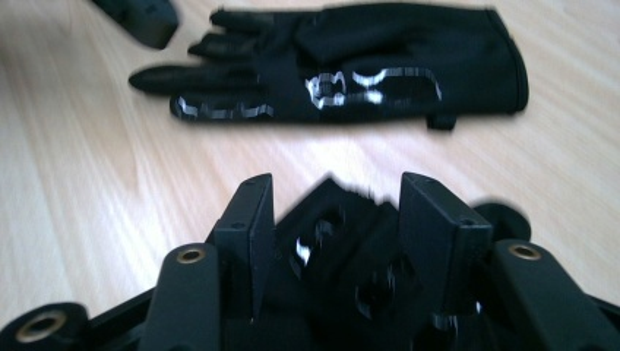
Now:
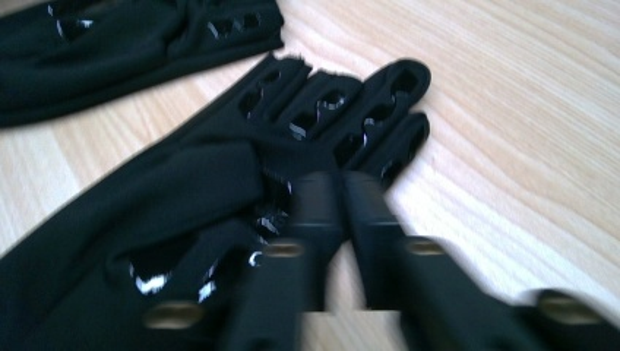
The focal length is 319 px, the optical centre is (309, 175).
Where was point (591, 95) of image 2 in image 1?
out of view
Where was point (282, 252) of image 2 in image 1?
on the gripper
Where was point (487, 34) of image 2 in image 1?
[586, 156]
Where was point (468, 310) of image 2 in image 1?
on the gripper
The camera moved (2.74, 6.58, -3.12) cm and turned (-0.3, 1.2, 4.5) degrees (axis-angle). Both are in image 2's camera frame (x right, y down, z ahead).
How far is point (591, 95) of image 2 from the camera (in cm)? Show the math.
Match in image 1: out of view, so can't triangulate
Depth by eye ≈ 16.9 cm
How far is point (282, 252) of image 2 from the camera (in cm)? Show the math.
Match in image 1: it moves with the camera, so can't triangulate
Depth by eye ≈ 6.5 cm
